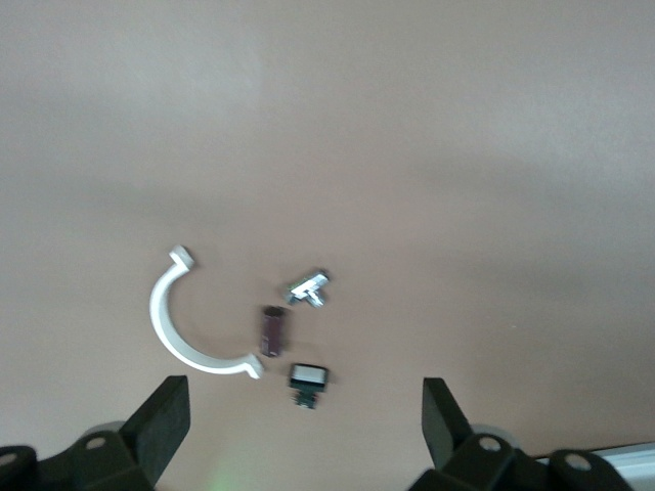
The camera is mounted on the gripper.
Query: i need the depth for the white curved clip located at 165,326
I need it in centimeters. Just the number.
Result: 52.7
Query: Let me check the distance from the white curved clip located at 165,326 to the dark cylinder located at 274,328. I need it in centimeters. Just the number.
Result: 15.1
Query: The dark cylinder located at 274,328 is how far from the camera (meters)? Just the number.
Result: 0.505
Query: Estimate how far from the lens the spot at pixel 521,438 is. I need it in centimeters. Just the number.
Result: 55.8
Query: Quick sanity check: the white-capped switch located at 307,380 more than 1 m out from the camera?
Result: No
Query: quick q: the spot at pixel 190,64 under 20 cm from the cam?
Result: No
